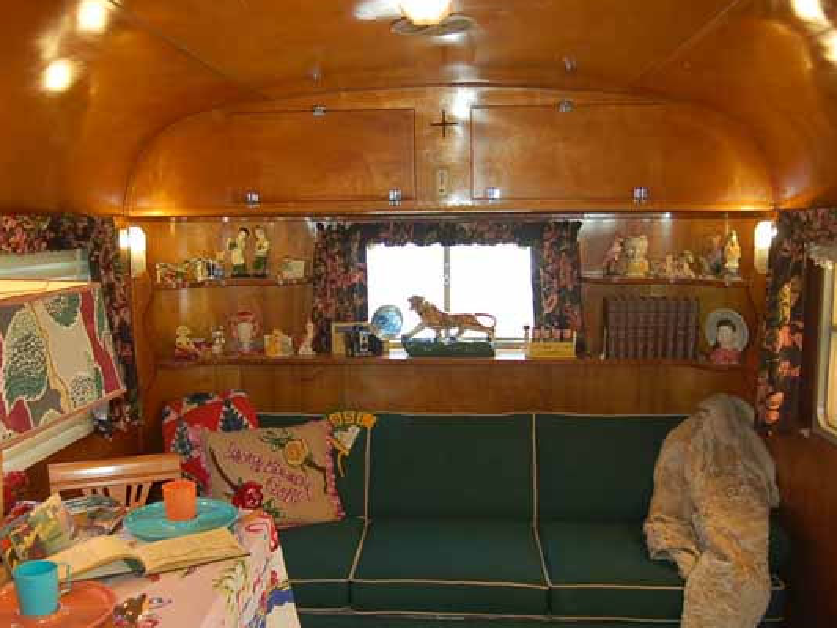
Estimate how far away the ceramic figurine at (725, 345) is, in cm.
349.6
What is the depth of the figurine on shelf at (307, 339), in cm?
374.0
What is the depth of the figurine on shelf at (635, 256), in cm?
354.9
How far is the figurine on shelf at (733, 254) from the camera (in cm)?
347.7
